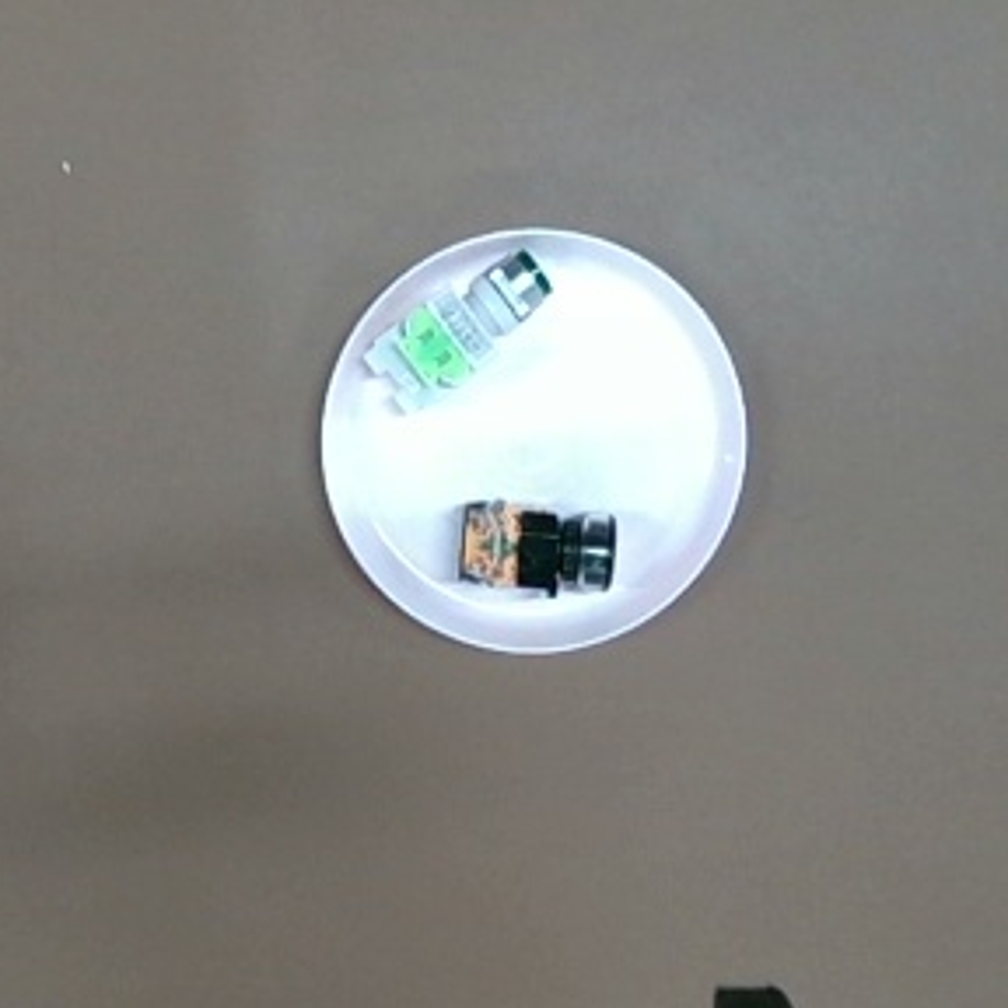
Question: From this photo, how wide is the plate in cm? Round it. Number only.
Answer: 18

Question: What is the depth value of the plate in cm? Round it. Number only.
Answer: 60

